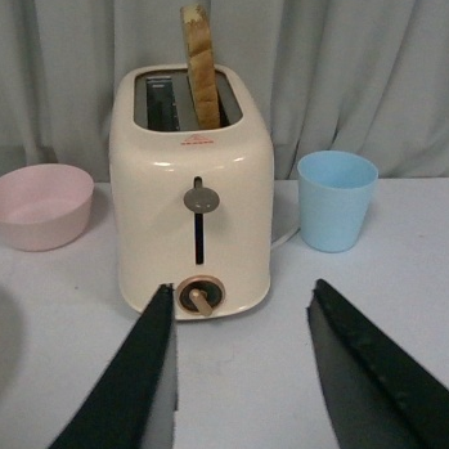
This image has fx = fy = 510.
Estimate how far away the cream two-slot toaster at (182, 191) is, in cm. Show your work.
Real size ≈ 12.2 cm
Edge pixels: (112, 191), (272, 191)
Apparent size = 272 - 112 = 160 px
Distance from the camera = focal length · real size / apparent size = 510 · 12.2 / 160 = 38.9 cm
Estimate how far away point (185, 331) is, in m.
0.43
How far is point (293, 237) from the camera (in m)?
0.55
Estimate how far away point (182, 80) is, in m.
0.52
